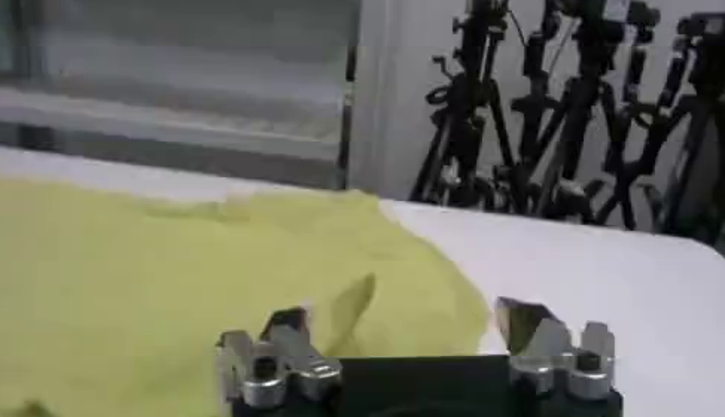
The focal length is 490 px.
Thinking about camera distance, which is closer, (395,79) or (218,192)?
(218,192)

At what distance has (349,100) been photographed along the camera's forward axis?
86.8cm

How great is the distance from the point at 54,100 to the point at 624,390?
1259 millimetres

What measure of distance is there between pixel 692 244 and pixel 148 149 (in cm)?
133.8

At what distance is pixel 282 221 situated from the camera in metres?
0.468

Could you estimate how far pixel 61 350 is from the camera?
0.278 m

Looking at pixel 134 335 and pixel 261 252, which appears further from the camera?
pixel 261 252

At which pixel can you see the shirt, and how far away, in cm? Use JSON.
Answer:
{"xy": [125, 300], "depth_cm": 32.9}

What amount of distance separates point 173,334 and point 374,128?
120.3 cm

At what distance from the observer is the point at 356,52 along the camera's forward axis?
33.16 inches

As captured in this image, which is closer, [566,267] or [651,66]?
[566,267]

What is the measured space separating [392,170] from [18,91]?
3.155 ft

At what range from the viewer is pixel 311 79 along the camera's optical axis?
1.333m

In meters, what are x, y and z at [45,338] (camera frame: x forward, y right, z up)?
(0.287, -0.177, -0.073)

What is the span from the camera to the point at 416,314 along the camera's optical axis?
13.48 inches

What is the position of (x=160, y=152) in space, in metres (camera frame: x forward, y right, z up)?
(1.421, -0.564, 0.156)

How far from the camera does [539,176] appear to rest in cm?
113.6

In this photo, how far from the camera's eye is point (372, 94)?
4.617 ft
